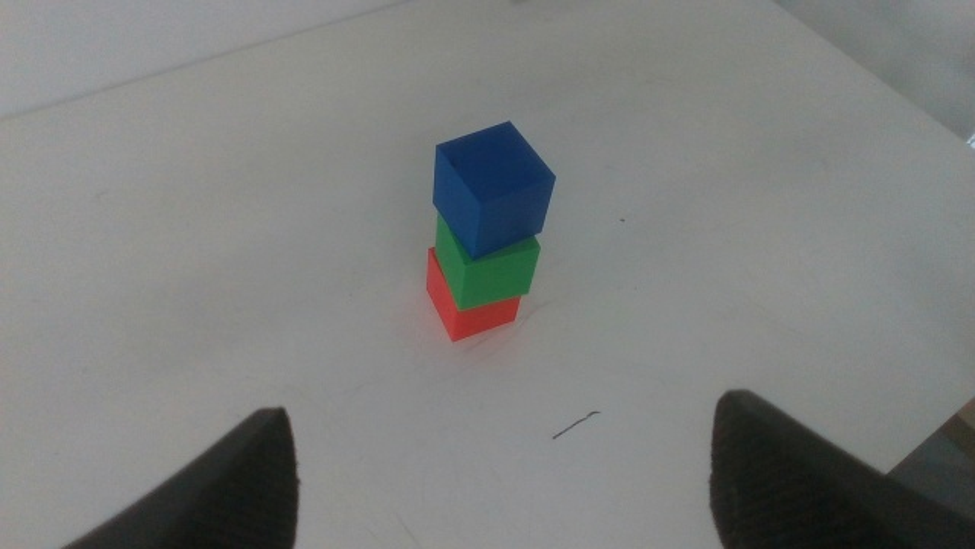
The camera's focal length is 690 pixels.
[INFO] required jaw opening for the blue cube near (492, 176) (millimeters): 71
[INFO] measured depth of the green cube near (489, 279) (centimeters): 43
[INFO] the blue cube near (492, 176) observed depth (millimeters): 384
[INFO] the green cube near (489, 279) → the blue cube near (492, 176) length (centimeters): 8
